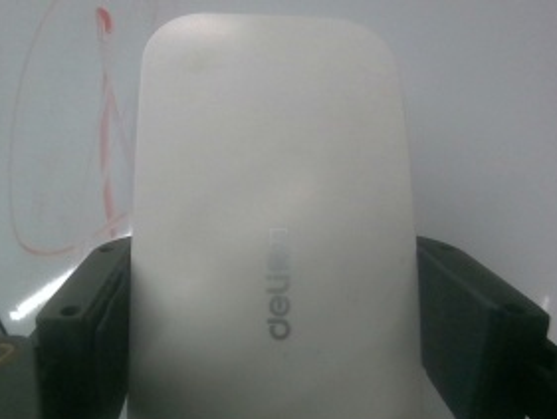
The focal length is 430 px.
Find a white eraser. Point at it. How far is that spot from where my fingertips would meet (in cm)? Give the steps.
Where the fingertips would meet: at (266, 267), depth ≈ 11.4 cm
White eraser: at (274, 392), depth ≈ 8.6 cm
Forward = object depth − fingertip depth = 8.6 − 11.4 = -2.8 cm
Right of the fingertips ≈ -0.1 cm
Down from the fingertips ≈ 2.3 cm
Total distance = √(forward² + right² + down²) = √((-2.8)² + (-0.1)² + 2.3²) = 3.6 cm
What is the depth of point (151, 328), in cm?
8.7
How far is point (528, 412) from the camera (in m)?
0.070
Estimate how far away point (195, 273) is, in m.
0.087
